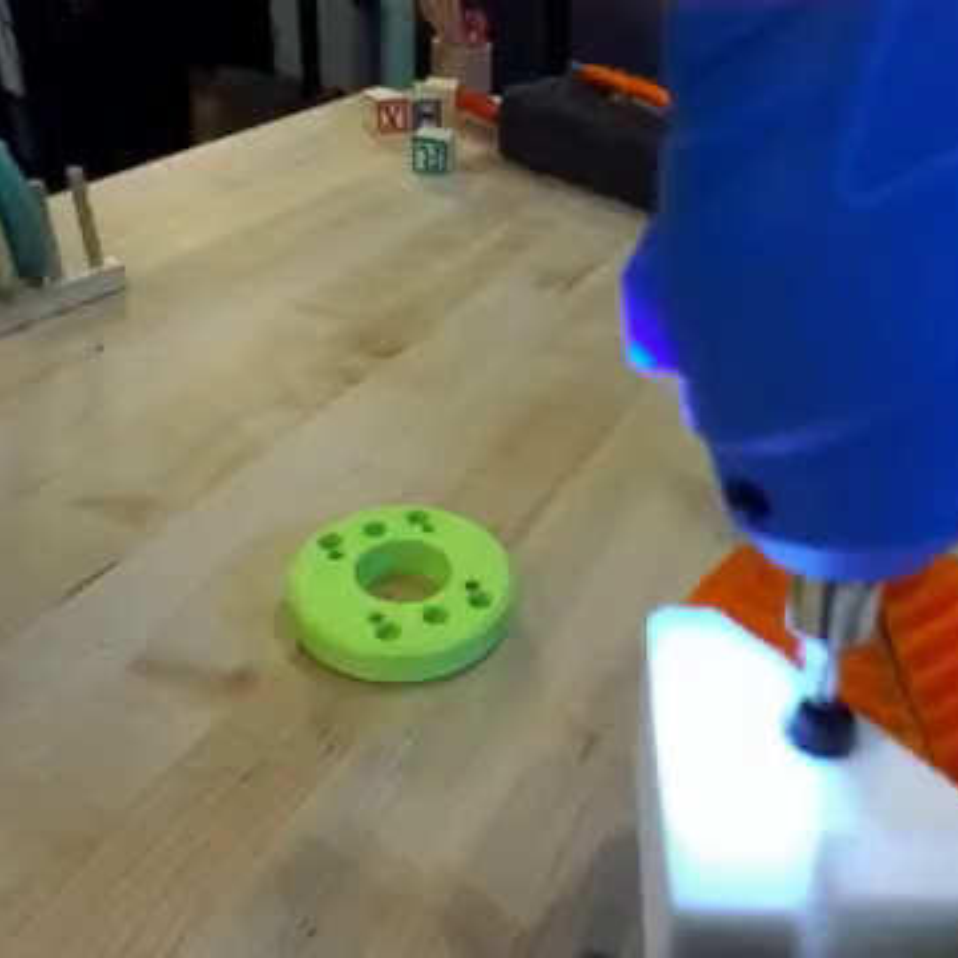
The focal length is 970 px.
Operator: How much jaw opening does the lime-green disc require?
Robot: roughly 85 millimetres
